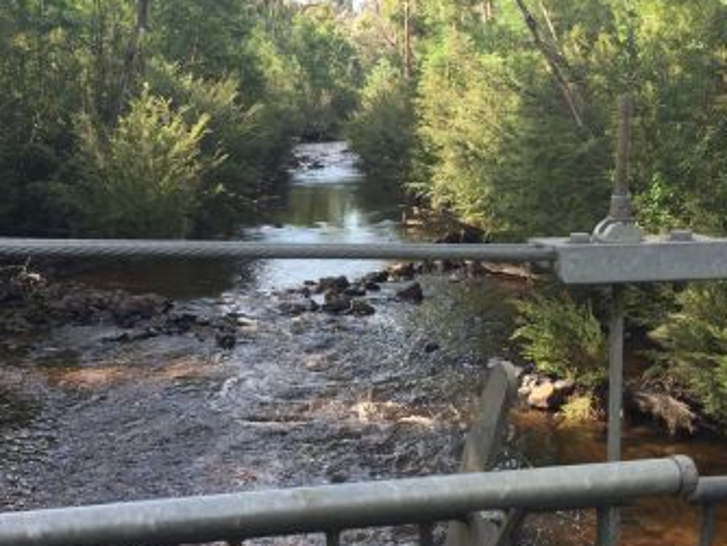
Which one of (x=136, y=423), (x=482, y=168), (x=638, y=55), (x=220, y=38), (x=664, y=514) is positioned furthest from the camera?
(x=220, y=38)

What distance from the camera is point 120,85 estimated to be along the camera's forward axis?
2281cm

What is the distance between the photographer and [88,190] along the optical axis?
1907cm

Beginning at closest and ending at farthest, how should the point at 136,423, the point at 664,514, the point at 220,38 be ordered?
the point at 664,514 → the point at 136,423 → the point at 220,38

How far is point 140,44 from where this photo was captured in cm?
2471

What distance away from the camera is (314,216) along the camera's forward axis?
2675 cm

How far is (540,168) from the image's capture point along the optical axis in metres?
15.3

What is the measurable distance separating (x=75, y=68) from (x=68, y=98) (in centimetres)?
105

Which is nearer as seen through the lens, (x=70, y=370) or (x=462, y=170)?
(x=70, y=370)

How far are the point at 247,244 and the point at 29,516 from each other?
1251 millimetres

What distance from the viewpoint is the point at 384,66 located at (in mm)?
48890

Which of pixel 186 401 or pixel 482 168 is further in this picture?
pixel 482 168

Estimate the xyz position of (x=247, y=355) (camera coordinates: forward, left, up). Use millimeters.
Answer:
(12812, 1488, -1054)

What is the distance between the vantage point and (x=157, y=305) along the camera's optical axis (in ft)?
50.2

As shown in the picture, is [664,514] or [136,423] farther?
[136,423]

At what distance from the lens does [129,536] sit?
1.49m

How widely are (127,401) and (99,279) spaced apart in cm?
707

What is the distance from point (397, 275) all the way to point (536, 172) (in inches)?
144

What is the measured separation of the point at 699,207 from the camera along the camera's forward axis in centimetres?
1050

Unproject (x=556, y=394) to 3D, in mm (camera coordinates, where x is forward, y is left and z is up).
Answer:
(10973, -2041, -1299)

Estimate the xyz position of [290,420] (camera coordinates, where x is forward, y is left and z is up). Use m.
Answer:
(10.39, 0.76, -1.52)

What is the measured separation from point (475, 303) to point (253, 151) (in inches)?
590

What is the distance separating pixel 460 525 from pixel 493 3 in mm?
30971
